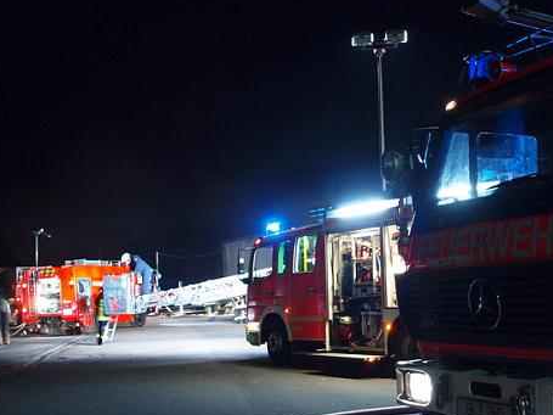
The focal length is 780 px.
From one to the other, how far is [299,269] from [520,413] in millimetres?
10063

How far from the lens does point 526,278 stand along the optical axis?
436cm

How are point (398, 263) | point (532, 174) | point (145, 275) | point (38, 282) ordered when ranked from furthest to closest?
point (145, 275), point (38, 282), point (398, 263), point (532, 174)

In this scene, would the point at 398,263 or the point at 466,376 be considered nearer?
the point at 466,376

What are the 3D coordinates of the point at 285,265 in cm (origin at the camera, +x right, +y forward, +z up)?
(17, 1473, -111)

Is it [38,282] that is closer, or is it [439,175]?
[439,175]

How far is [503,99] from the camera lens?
512 centimetres

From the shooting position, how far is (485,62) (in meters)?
5.55

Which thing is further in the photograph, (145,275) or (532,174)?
(145,275)

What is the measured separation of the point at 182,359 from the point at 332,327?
5461 mm

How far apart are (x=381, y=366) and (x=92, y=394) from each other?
16.8 feet

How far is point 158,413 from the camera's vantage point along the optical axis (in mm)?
9851

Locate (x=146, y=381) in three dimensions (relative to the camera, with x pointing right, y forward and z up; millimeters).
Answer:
(-2206, 13494, -2980)

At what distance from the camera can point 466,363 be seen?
16.7 feet

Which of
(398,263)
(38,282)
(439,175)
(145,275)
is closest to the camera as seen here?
(439,175)

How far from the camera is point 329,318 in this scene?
13.4 m

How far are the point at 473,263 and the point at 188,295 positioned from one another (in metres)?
35.6

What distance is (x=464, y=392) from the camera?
4.78 meters

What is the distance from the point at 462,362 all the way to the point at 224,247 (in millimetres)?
60140

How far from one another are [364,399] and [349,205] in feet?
12.2

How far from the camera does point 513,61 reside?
226 inches

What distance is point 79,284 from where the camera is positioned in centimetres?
3057

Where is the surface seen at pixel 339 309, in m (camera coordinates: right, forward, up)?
(1.11, 13.50, -1.79)
